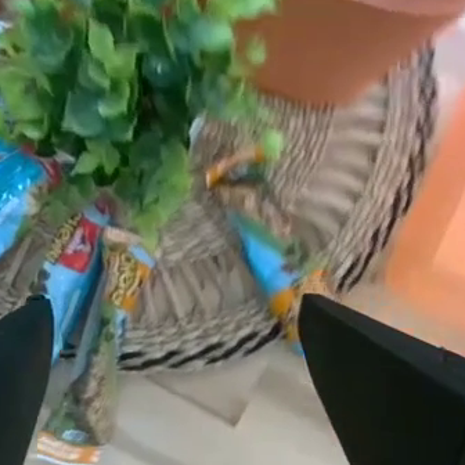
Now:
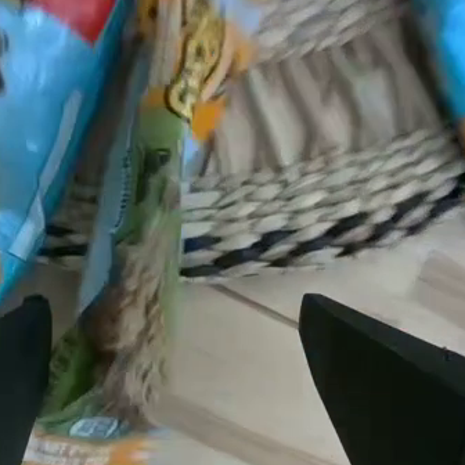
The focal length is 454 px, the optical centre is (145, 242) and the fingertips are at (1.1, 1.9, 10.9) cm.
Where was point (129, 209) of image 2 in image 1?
[94, 340]
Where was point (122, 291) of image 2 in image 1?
[89, 373]
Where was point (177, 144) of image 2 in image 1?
[113, 316]
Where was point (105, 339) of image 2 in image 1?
[80, 393]
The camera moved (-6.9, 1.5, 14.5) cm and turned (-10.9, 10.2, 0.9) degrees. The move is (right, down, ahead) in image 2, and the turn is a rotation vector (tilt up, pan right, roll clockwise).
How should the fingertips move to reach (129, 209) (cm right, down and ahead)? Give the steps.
Same point in image 1: (94, 340)
Lens distortion: small
With the camera's turn undone = (94, 340) rotated by (10.9, -10.2, -0.9) degrees = (12, 255)
Disparity in x = 12 - 129 = -117 px
Pixels from centre = 12 - 145 = -133 px
Depth = (focal length × move right - pixels from centre × move ahead) / disparity = (454 × (-6.9) - (-133) × 14.5) / (-117) = (-3132.6 - (-1928.5)) / (-117) = -1204.1 / (-117) = 10.3 cm
Right of the camera = (x - centre x) × depth / focal length = (129 - 145) × 10.3 / 454 = -0.4 cm
Down from the camera = (y - centre y) × depth / focal length = (209 - 242) × 10.3 / 454 = -0.7 cm
From the fingertips = (right, down, depth) - fingertips = (-0.4, -0.7, 10.3) - (1.1, 1.9, 10.9) = (-1.5, -2.6, -0.6) cm
If I closed now, would that point be between the fingertips? no
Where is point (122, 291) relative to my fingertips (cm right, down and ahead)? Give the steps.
Same point in image 1: (89, 373)
Lens distortion: small
With the camera's turn undone = (89, 373) rotated by (10.9, -10.2, -0.9) degrees = (9, 288)
Disparity in x = 9 - 122 = -113 px
Pixels from centre = 9 - 145 = -136 px
Depth = (focal length × move right - pixels from centre × move ahead) / disparity = (454 × (-6.9) - (-136) × 14.5) / (-113) = (-3132.6 - (-1972)) / (-113) = -1160.6 / (-113) = 10.3 cm
Right of the camera = (x - centre x) × depth / focal length = (122 - 145) × 10.3 / 454 = -0.5 cm
Down from the camera = (y - centre y) × depth / focal length = (291 - 242) × 10.3 / 454 = 1.1 cm
From the fingertips = (right, down, depth) - fingertips = (-0.5, 1.1, 10.3) - (1.1, 1.9, 10.9) = (-1.6, -0.8, -0.6) cm
If I closed now, would that point be between the fingertips? yes
